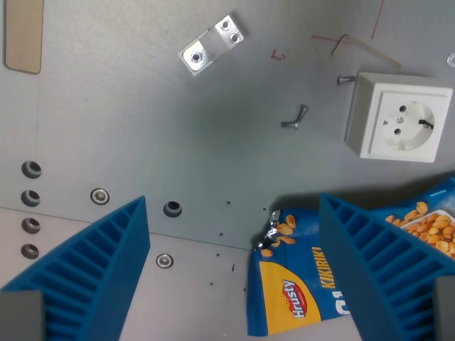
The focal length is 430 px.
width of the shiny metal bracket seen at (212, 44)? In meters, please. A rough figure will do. About 0.02 meters.
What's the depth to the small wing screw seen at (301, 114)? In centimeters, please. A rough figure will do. About 39 centimeters.
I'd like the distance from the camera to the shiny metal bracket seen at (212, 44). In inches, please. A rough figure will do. About 14 inches.
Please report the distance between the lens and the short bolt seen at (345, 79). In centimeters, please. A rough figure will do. About 38 centimeters.
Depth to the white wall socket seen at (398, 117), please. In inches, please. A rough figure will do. About 14 inches.
